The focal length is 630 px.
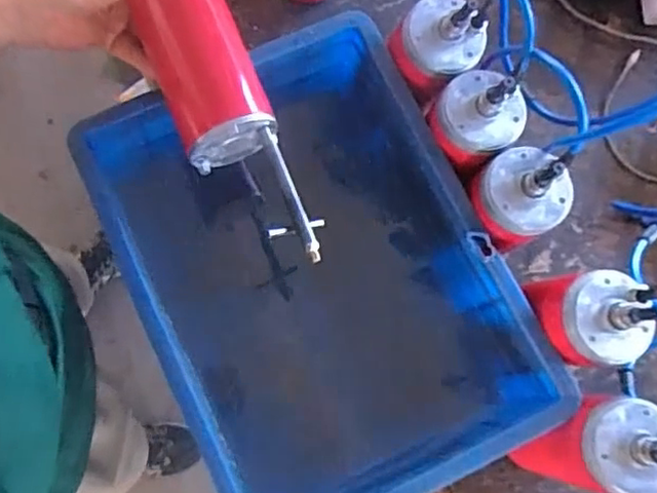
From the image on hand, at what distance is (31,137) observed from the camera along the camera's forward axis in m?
1.44

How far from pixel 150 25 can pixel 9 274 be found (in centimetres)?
23.4

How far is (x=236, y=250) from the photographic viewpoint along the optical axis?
2.176 feet

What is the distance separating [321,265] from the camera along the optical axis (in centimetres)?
67.0

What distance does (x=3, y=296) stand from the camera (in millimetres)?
413

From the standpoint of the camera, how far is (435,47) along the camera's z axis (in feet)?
1.83

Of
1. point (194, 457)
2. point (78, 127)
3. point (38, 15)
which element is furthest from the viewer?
point (194, 457)

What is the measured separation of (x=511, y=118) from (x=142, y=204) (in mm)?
358

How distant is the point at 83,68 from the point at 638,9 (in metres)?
1.13

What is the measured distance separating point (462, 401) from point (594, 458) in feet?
0.47

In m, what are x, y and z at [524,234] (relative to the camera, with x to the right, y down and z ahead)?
(0.160, -0.010, 0.540)

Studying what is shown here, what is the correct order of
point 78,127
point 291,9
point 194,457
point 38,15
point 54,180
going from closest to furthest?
1. point 38,15
2. point 78,127
3. point 291,9
4. point 194,457
5. point 54,180

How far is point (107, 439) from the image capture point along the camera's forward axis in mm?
603

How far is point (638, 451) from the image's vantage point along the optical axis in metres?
0.48

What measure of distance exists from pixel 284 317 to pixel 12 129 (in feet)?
3.55

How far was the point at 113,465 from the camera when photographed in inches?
24.10

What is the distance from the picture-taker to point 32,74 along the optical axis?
140.0 cm

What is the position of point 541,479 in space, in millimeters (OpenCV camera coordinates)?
(208, 231, 647)

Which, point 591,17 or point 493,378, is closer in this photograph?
point 493,378

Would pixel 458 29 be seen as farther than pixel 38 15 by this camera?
Yes

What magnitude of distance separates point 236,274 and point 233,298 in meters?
0.03

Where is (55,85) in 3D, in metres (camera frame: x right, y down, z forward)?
(-0.643, -0.379, 1.421)

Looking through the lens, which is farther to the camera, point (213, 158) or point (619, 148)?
point (619, 148)
